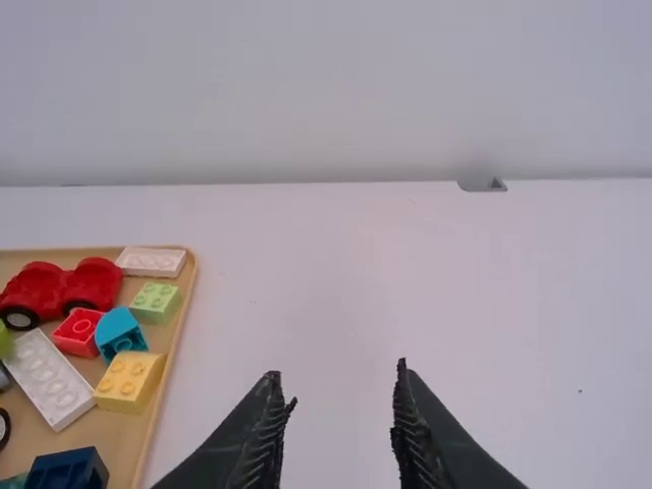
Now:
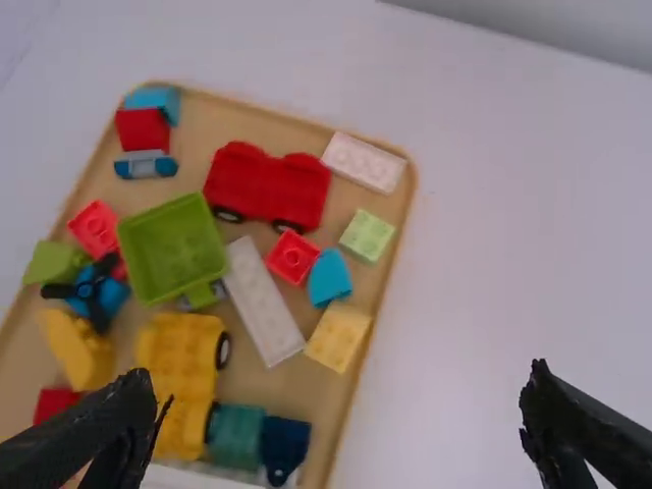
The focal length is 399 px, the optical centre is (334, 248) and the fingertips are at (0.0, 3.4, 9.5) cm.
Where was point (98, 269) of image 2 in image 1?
out of view
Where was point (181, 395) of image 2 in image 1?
out of view
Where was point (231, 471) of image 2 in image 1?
out of view
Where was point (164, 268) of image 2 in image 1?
out of view
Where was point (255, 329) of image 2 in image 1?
[37, 398]
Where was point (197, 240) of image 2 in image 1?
out of view
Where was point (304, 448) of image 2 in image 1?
[85, 469]
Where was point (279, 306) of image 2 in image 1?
[68, 372]
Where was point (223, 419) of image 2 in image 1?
out of view
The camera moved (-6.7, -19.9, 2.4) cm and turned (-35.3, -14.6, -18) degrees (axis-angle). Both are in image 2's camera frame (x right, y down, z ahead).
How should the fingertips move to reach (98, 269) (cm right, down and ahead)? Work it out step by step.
In image 1: out of view, so can't triangulate
Depth ≈ 29.2 cm
Right of the camera ≈ -17.5 cm
Down from the camera ≈ 1.6 cm
From the fingertips = (right, down, depth) - fingertips = (-17.5, 1.6, 29.2) - (0.0, 3.4, 9.5) = (-17.5, -1.8, 19.7) cm
Between the fingers? no
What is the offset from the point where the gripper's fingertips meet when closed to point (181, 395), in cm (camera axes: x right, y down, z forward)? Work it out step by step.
In image 1: out of view, so can't triangulate
Depth ≈ 26.9 cm
Right of the camera = (x - centre x) * depth / focal length = (181 - 334) * 26.9 / 399 = -10.3 cm
Down from the camera = (y - centre y) * depth / focal length = (395 - 248) * 26.9 / 399 = 9.9 cm
From the fingertips = (right, down, depth) - fingertips = (-10.3, 9.9, 26.9) - (0.0, 3.4, 9.5) = (-10.3, 6.5, 17.4) cm
Between the fingers? no
